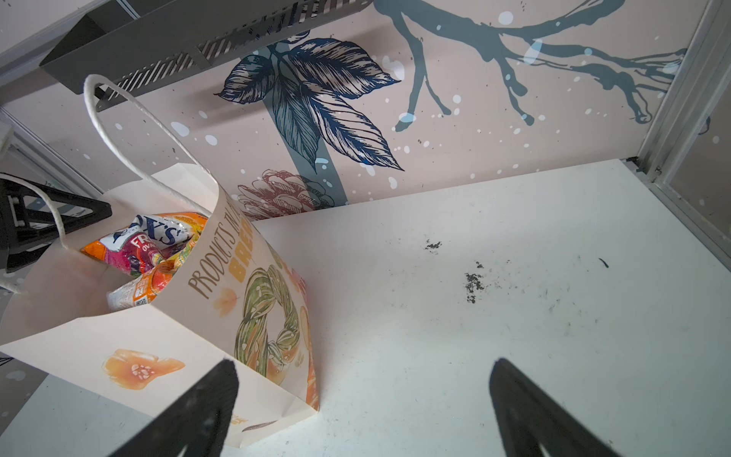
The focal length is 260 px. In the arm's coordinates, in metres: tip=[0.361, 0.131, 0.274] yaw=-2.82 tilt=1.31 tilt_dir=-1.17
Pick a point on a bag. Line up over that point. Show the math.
Bag: at (229, 310)
Where the gripper would land: below the picture
Offset right in the picture ≈ -0.141 m
Offset up in the picture ≈ 0.084 m
Picture right, in the arm's axes = (cos(yaw), sin(yaw)) = (cos(-2.82), sin(-2.82)) = (-0.949, -0.316)
Picture up, in the arm's axes = (-sin(yaw), cos(yaw)) = (0.316, -0.949)
Move = offset right * picture right + offset up * picture up = -0.141 * (-0.949, -0.316) + 0.084 * (0.316, -0.949) = (0.160, -0.035) m
Goal = tip + move = (0.361, 0.131) + (0.160, -0.035) = (0.521, 0.096) m
Length of the move = sqrt(0.160^2 + (-0.035)^2) = 0.164 m
Lined up before the move (within 0.02 m)? 0.164 >= 0.02, so no
